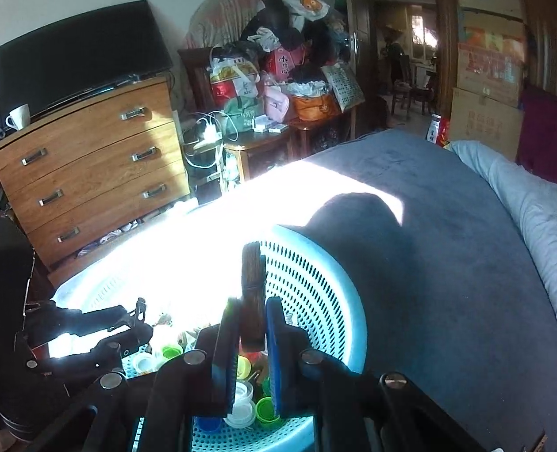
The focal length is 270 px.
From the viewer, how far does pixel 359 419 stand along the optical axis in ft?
0.171

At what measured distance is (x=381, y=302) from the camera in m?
0.408

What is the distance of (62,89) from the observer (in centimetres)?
77.0

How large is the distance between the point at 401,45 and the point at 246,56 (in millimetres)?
3873

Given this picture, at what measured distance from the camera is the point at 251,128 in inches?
56.17

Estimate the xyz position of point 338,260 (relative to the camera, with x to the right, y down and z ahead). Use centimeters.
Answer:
(11.1, 6.2, 49.0)

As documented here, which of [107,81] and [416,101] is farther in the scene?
[416,101]

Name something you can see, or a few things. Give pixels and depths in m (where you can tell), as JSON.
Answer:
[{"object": "wooden clothespin", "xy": [251, 289], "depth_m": 0.122}, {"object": "wooden dresser", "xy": [90, 174], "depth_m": 0.878}, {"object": "light blue duvet", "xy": [553, 236]}]

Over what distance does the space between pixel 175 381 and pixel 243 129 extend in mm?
1458

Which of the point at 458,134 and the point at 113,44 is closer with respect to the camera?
the point at 113,44

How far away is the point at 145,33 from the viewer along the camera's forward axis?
0.976m

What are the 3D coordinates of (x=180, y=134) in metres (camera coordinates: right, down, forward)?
(-0.440, -0.423, 1.145)

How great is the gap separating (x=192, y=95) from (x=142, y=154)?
0.577 meters

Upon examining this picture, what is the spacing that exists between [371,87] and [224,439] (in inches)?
103.37

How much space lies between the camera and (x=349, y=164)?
81.7cm

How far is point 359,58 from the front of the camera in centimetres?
178.4

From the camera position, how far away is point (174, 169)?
1.153m

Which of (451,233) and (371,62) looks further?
(371,62)
